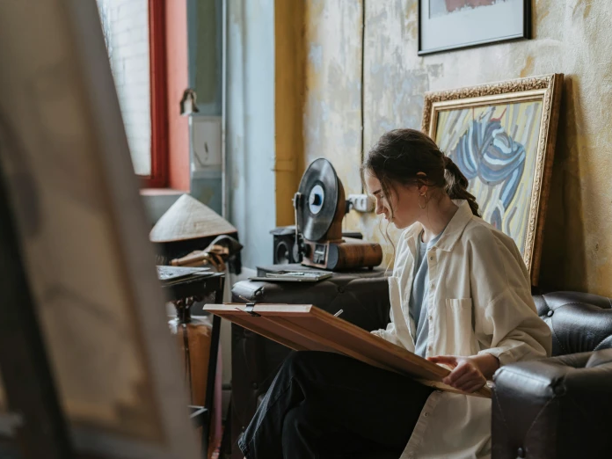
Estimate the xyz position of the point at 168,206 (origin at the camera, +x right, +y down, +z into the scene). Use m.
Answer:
(-0.84, -0.14, 4.51)

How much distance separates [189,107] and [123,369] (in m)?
4.24

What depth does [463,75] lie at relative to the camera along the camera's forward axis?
2.91 m

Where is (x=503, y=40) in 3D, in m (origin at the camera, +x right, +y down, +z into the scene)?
(0.72, -0.70, 2.67)

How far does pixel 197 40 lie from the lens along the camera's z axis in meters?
4.56

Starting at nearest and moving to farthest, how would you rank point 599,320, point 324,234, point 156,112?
point 599,320, point 324,234, point 156,112

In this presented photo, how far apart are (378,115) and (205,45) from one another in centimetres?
160

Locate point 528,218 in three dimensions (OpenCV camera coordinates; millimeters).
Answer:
(753, -37, 2459)

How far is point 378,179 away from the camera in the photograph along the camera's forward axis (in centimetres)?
207

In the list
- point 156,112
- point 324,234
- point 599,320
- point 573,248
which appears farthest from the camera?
point 156,112

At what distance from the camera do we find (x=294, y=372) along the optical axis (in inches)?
73.9

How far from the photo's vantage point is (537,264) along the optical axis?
2.44m

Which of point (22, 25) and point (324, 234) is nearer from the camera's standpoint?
point (22, 25)

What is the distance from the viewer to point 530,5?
257 cm

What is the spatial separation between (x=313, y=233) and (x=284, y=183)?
3.56ft

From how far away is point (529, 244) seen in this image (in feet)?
8.00

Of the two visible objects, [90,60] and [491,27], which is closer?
[90,60]

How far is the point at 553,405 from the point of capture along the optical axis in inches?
52.3

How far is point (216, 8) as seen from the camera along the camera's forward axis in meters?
4.59

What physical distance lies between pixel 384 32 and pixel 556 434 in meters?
2.45

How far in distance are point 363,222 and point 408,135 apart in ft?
5.21

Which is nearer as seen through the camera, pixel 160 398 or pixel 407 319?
pixel 160 398

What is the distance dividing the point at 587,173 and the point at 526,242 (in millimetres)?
298
